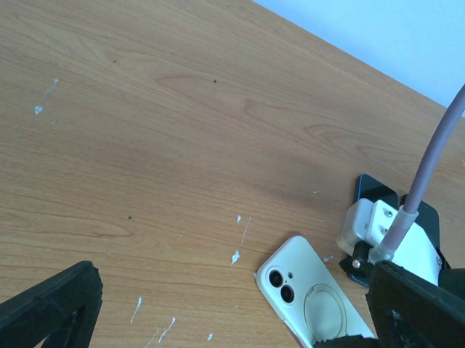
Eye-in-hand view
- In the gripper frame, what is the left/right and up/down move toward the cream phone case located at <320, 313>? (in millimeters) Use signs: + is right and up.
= 85, -164
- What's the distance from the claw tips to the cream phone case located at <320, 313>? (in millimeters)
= 221
